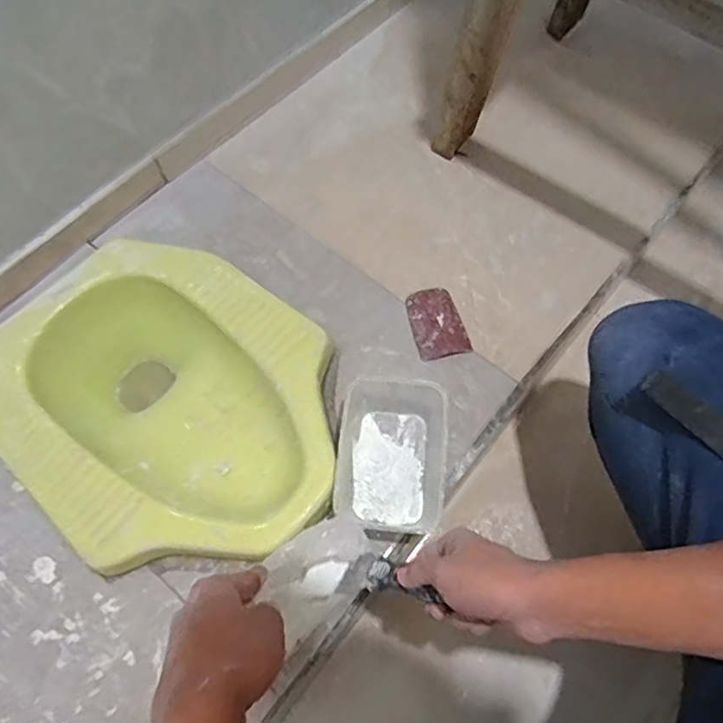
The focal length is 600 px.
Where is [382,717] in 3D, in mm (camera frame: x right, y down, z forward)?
(26, 404, 700)

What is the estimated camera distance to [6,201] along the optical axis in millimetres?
748

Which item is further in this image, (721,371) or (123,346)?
(123,346)

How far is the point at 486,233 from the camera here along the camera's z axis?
862 mm

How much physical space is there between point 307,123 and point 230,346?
1.252 ft

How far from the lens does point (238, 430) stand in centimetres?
75.8

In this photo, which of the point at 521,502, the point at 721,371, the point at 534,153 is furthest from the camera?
the point at 534,153

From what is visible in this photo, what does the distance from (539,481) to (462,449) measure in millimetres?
134

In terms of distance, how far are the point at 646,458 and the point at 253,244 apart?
0.587m

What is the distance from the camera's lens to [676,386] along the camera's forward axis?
0.481m

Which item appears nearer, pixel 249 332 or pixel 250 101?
pixel 249 332

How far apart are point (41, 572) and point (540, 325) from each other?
0.680m

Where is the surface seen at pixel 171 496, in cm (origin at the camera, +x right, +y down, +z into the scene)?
(-21.6, 15.3, 70.8)

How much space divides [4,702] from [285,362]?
44.8cm

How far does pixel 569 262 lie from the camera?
2.784 feet

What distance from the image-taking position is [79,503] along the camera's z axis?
26.88 inches

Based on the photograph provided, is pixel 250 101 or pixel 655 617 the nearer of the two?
pixel 655 617

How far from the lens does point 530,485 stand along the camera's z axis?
782 mm

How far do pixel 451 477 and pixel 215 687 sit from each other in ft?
1.451

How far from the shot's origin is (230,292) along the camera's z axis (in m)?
0.773

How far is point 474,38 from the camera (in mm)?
724

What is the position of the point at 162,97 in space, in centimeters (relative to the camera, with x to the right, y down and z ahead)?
(-26.8, -35.9, 81.8)

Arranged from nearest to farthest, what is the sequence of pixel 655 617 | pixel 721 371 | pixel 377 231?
1. pixel 655 617
2. pixel 721 371
3. pixel 377 231
